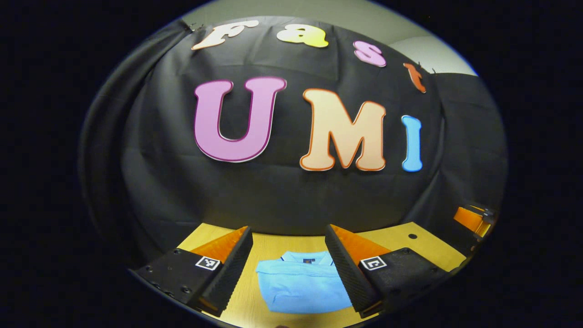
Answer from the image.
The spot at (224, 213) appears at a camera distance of 48.7 cm.
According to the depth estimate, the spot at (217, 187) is 45.3 cm from the camera.
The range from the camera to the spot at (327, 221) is 51.3 cm.
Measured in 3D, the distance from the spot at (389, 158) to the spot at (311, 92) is 39.1 cm.
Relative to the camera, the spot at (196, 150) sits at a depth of 41.4 cm.
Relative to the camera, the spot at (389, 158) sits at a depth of 46.2 cm.
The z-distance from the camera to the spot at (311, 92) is 40.4 cm.
